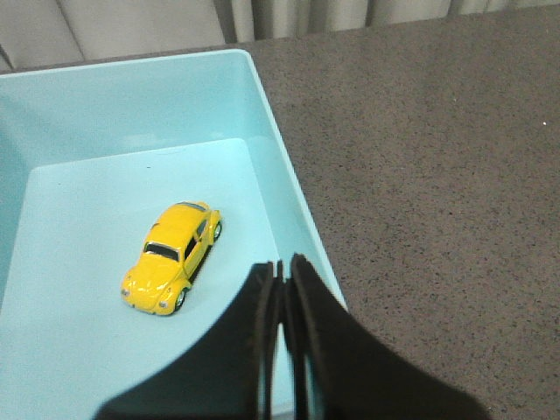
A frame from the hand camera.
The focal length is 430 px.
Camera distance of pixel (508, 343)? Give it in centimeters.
Pixel (508, 343) sits about 31.9 centimeters away.
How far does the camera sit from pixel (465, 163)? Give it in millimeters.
Its depth is about 449 millimeters.
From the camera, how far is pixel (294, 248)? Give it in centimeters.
It's 30.7 centimeters away.
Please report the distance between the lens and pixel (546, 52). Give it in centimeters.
Around 60.1 centimeters.
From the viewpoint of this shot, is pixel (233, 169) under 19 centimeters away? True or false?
false
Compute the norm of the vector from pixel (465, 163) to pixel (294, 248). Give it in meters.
That's roughly 0.241 meters.
